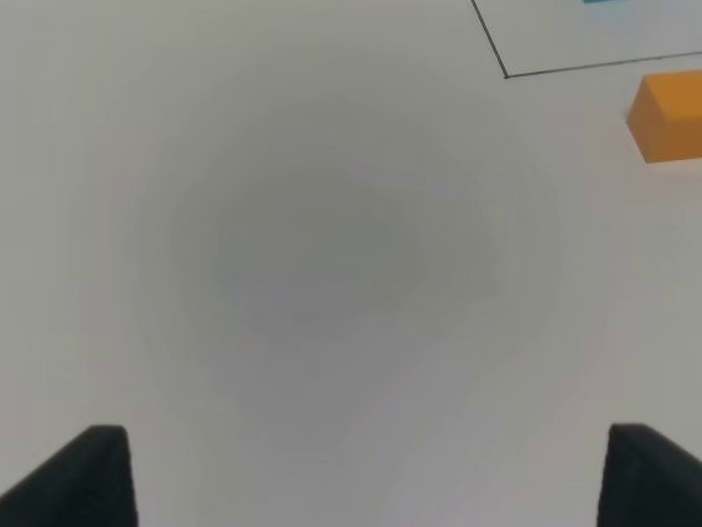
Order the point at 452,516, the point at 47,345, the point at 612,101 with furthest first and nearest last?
the point at 612,101 > the point at 47,345 > the point at 452,516

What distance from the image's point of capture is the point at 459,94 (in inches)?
19.82

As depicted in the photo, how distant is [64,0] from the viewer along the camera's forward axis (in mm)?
570

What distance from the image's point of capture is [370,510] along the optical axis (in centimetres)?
34.2

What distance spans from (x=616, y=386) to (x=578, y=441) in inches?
1.48

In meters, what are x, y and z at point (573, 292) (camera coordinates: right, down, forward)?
(0.120, 0.016, 0.409)

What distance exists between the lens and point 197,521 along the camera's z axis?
340mm

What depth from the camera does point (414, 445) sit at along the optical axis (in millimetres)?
360

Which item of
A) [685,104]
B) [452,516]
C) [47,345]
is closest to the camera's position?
[452,516]

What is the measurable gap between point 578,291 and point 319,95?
0.707ft

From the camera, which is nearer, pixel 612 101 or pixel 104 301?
pixel 104 301

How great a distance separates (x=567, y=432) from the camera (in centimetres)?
36.2

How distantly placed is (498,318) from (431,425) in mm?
72

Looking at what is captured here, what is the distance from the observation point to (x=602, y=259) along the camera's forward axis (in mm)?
422

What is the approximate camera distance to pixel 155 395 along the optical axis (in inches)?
14.84

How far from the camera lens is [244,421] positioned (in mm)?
368

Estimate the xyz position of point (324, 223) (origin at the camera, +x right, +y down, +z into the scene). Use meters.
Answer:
(-0.016, -0.024, 0.439)

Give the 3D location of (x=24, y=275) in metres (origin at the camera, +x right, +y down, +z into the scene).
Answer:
(-0.183, 0.007, 0.422)

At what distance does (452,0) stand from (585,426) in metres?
0.342

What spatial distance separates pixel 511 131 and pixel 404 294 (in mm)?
145

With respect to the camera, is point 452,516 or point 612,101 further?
point 612,101

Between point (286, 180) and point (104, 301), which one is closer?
point (104, 301)

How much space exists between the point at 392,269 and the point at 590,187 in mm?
134
